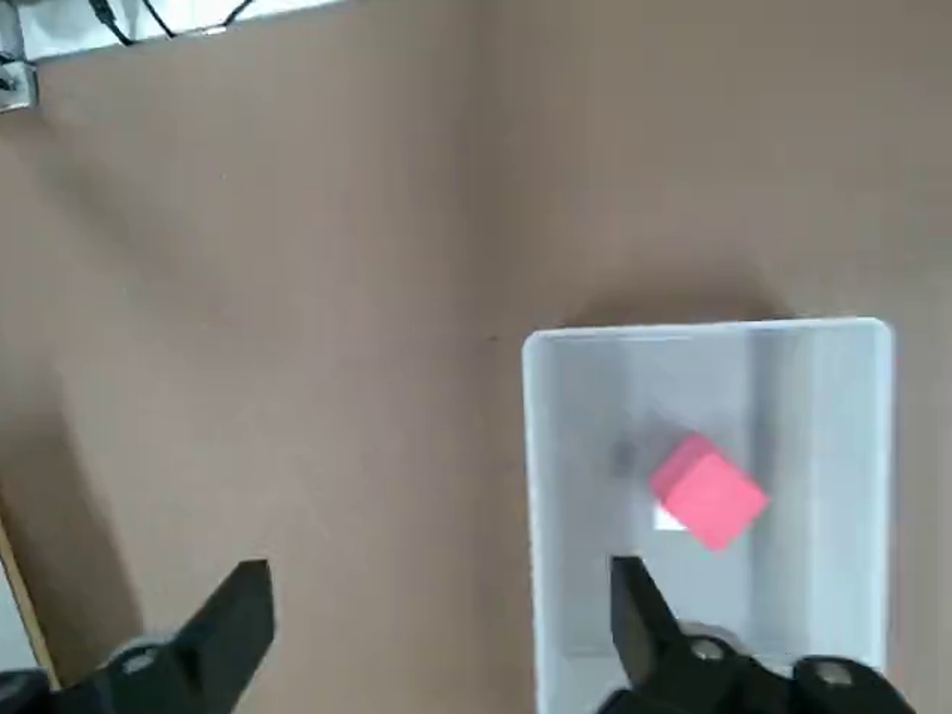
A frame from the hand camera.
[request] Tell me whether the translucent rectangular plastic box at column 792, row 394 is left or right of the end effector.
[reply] right
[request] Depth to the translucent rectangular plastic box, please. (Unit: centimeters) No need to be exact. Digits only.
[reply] 47
